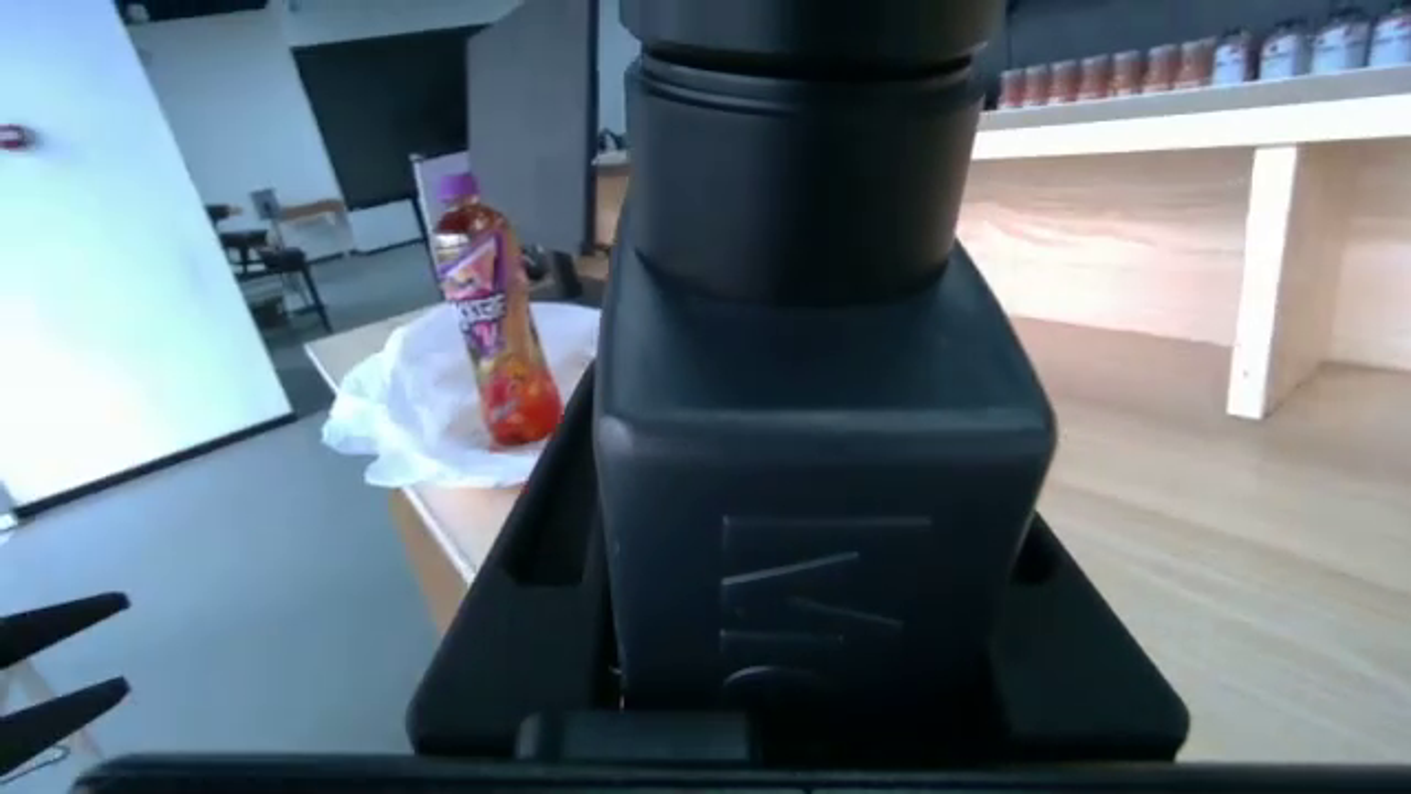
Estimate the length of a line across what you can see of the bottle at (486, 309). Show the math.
Real span ≈ 5.6 cm
Opposite edges: (459, 317), (527, 298)
Span in the image = sqrt((527 - 459)^2 + (317 - 298)^2) = 71 px
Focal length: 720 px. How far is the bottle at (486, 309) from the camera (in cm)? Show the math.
Depth = focal length * real span / span in the image = 720 * 5.6 / 71 = 56.8 cm
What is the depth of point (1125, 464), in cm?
40.9
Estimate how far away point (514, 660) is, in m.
0.072
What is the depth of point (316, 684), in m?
1.961
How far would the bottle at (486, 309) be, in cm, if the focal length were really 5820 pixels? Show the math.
Depth = focal length * real span / span in the image = 5820 * 5.6 / 71 = 459.0 cm
